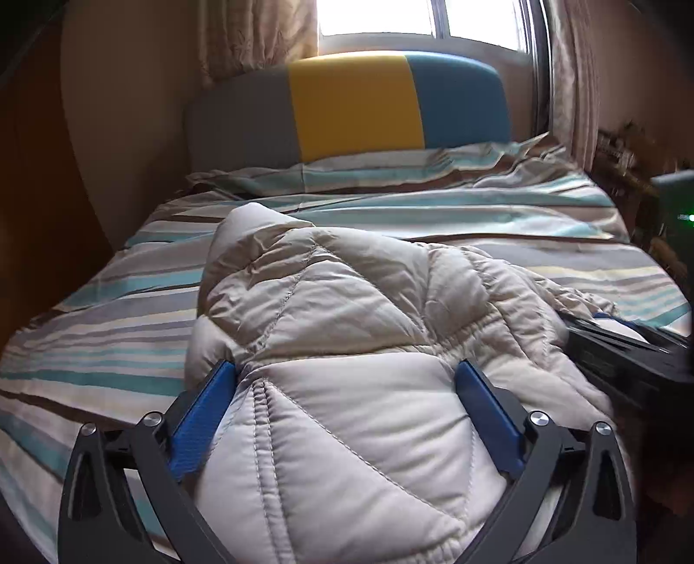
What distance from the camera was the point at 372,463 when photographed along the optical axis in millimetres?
70

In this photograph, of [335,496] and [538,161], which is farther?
[538,161]

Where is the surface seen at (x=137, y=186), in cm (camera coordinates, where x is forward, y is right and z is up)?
(94.7, -104.4, 51.0)

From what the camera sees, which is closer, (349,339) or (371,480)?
(371,480)

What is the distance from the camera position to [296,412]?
0.083 metres

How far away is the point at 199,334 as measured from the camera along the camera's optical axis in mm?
115

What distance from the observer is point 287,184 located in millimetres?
658

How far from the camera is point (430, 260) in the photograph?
136mm

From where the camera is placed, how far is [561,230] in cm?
35.6

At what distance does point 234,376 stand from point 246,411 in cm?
2.0

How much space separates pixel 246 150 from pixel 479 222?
655 mm

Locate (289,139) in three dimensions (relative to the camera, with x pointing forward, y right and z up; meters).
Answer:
(0.669, -0.167, 0.428)

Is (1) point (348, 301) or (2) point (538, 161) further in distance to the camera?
(2) point (538, 161)

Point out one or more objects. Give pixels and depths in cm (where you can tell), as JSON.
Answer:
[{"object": "headboard", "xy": [351, 103], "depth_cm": 63.5}, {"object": "window", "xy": [416, 19]}]

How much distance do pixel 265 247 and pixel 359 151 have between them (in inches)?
26.94

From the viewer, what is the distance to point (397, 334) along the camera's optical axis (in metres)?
0.106

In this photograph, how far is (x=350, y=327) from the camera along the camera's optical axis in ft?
0.341

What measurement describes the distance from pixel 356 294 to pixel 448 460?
7.4 cm
